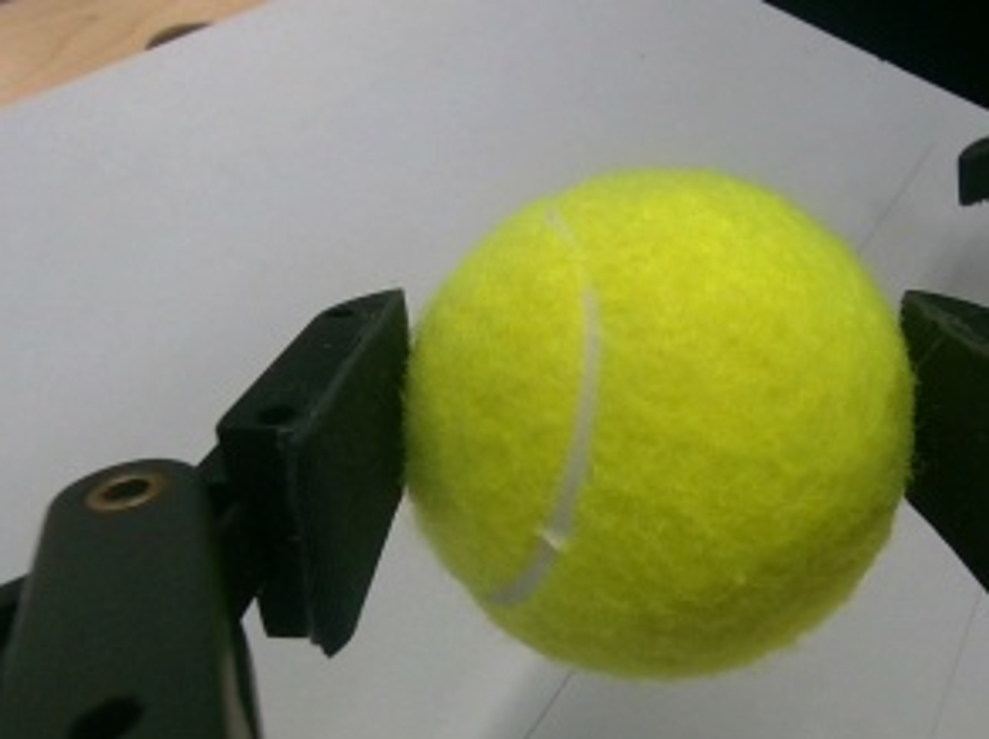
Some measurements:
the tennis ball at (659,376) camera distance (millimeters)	81
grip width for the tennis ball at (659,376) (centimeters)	7
